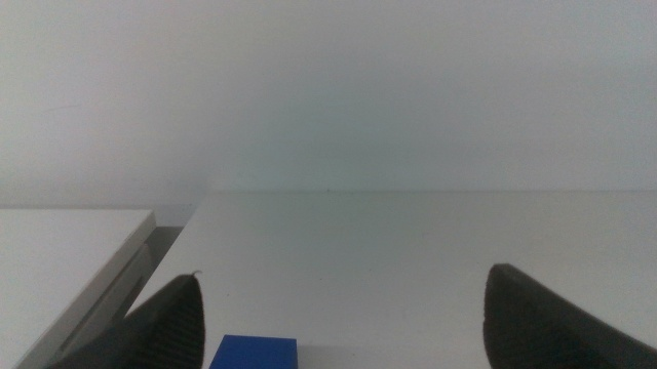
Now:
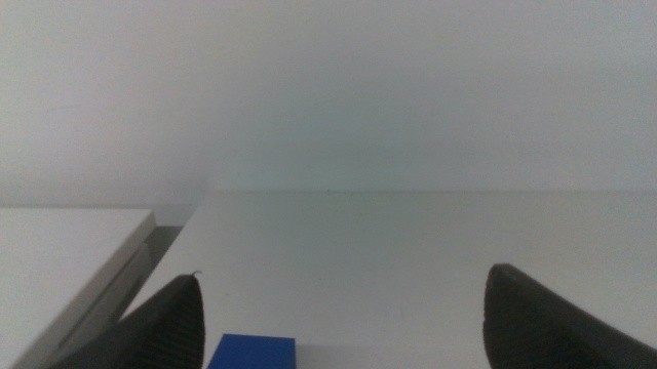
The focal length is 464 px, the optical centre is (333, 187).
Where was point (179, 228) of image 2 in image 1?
[179, 228]
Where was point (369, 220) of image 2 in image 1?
[369, 220]
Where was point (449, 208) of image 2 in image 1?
[449, 207]
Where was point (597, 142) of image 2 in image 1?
[598, 141]
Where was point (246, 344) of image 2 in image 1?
[248, 345]
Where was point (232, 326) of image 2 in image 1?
[233, 327]
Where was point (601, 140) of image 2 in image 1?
[601, 139]
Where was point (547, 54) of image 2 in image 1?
[547, 53]
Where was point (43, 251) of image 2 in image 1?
[44, 252]
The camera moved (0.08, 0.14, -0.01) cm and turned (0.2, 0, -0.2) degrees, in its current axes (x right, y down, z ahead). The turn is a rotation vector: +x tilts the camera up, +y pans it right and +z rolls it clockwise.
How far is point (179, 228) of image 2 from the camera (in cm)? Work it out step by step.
Same point in image 1: (179, 228)
Lens distortion: small
Without the rotation = (179, 228) rotated by (-0.2, 0, 0.2) degrees = (179, 229)
Parallax in y = 229 - 228 = 1 px, too small to triangulate
Estimated depth ≈ 69.4 cm
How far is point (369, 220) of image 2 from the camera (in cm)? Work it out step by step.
Same point in image 1: (369, 220)
Lens distortion: small
Without the rotation = (369, 220) rotated by (-0.2, 0, 0.2) degrees = (369, 222)
Parallax in y = 222 - 220 = 2 px, too small to triangulate
Estimated depth ≈ 58.4 cm
